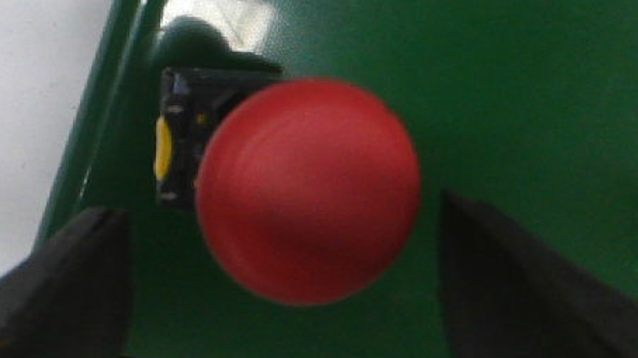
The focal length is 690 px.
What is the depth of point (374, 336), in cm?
21.0
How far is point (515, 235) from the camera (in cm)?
10.3
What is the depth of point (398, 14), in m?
0.194
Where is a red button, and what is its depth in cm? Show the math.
Position in the image: (308, 190)
Edge pixels: (265, 296), (350, 85)
Span in the image = √((350 - 265)² + (296 - 85)²) = 227 px
True span ≈ 4.0 cm
Depth = focal length · true span / span in the image = 690 · 4.0 / 227 = 12.2 cm
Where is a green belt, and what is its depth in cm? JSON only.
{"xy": [508, 38], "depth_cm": 20.4}
